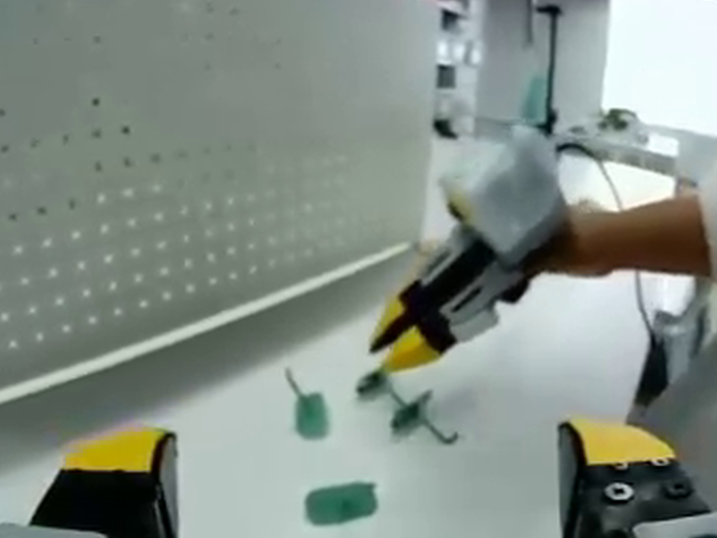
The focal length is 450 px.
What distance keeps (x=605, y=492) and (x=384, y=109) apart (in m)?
0.531

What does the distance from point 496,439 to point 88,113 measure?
0.399 m

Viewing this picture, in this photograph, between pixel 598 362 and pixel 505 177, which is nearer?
pixel 505 177

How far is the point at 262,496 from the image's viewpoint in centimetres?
26.3

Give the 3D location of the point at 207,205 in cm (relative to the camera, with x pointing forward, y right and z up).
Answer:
(39.9, -14.0, 5.7)

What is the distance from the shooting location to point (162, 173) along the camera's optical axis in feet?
1.163

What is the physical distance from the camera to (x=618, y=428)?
9.4 centimetres

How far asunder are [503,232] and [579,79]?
551.1 centimetres

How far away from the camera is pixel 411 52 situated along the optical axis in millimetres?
549

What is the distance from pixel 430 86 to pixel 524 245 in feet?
1.322

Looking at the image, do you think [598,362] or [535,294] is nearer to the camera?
[598,362]

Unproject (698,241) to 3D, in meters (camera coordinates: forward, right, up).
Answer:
(0.273, 0.258, 0.013)

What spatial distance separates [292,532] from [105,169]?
295mm

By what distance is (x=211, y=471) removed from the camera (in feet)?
0.912

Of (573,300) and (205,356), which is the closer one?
(205,356)

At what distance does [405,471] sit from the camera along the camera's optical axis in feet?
0.962

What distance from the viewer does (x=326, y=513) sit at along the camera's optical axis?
251 millimetres

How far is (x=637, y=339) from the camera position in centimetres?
44.6

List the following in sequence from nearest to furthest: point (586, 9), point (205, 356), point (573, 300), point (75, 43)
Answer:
point (75, 43) → point (205, 356) → point (573, 300) → point (586, 9)

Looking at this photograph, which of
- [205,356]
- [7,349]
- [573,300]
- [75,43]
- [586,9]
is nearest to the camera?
[75,43]

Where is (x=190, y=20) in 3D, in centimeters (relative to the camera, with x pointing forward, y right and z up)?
(31.9, -14.3, 20.5)

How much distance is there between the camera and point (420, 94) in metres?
0.592

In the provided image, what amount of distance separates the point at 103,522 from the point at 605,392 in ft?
1.349
